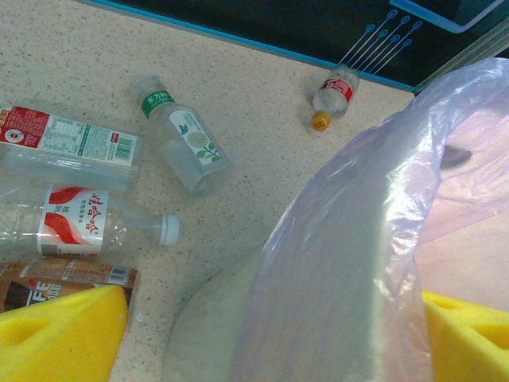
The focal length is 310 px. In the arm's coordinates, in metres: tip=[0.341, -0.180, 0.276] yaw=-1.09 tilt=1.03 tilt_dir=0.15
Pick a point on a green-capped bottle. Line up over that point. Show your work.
Green-capped bottle: at (181, 137)
Going straight down, the gripper lands at: (258, 304)
Gap right in the image ≈ 0.009 m, ignoring height (the point only appears left of the landing spot because of the viewpoint)
Gap up in the image ≈ 0.197 m
Image right, in the arm's axes = (cos(yaw), sin(yaw)) = (cos(-1.09), sin(-1.09)) = (0.462, -0.887)
Image up, in the arm's axes = (-sin(yaw), cos(yaw)) = (0.887, 0.462)
Move = gap right · image right + gap up · image up = 0.009 · (0.462, -0.887) + 0.197 · (0.887, 0.462) = (0.179, 0.083) m
Goal = tip + move = (0.341, -0.180) + (0.179, 0.083) = (0.520, -0.097) m
Length of the move = √(0.179² + 0.083²) = 0.197 m
Already lined up (within 0.02 m)? 0.197 ≥ 0.02, so no
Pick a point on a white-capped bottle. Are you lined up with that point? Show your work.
White-capped bottle: at (87, 224)
Going straight down, the gripper lands at: (258, 304)
Gap right in the image ≈ -0.060 m
Gap up in the image ≈ 0.082 m
Image right, in the arm's axes = (cos(yaw), sin(yaw)) = (cos(-1.09), sin(-1.09)) = (0.462, -0.887)
Image up, in the arm's axes = (-sin(yaw), cos(yaw)) = (0.887, 0.462)
Move = gap right · image right + gap up · image up = -0.060 · (0.462, -0.887) + 0.082 · (0.887, 0.462) = (0.045, 0.091) m
Goal = tip + move = (0.341, -0.180) + (0.045, 0.091) = (0.386, -0.089) m
Length of the move = √(0.045² + 0.091²) = 0.102 m
Lined up (within 0.02 m)? 0.102 ≥ 0.02, so no
